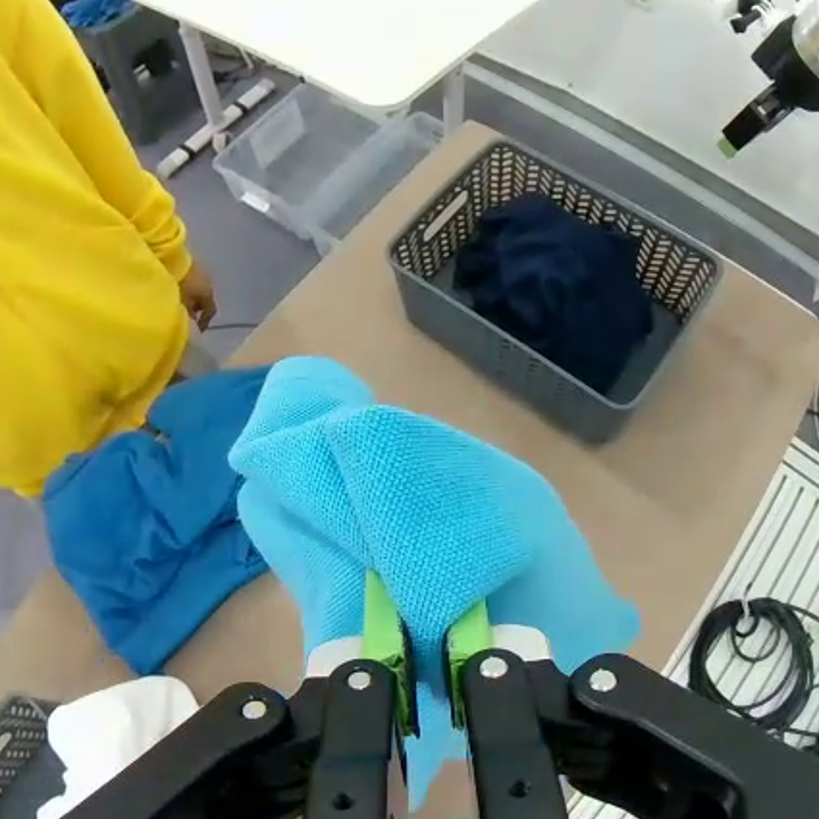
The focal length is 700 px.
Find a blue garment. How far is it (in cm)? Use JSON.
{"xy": [548, 274], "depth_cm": 68.7}
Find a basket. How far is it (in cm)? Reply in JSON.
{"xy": [677, 270], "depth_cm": 74.5}
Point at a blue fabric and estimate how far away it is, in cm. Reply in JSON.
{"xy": [149, 544], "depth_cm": 66.5}
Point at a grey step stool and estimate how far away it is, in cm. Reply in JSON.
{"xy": [137, 52], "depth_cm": 187.8}
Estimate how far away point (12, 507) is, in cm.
163.8
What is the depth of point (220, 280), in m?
1.92
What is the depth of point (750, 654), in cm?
77.3
